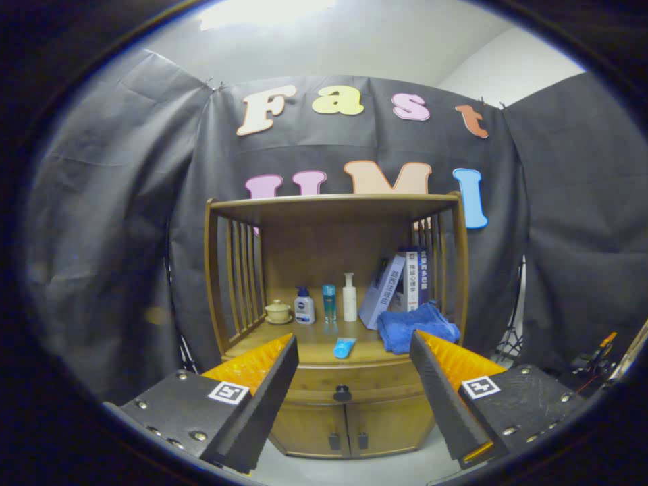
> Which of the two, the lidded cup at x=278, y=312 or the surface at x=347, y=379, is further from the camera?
lidded cup at x=278, y=312
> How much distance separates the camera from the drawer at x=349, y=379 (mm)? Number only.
374
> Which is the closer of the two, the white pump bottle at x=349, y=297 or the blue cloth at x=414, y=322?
blue cloth
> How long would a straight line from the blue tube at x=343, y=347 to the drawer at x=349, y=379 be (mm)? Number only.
83
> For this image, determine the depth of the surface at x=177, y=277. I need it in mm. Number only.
703
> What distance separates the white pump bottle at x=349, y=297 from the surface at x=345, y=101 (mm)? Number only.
999
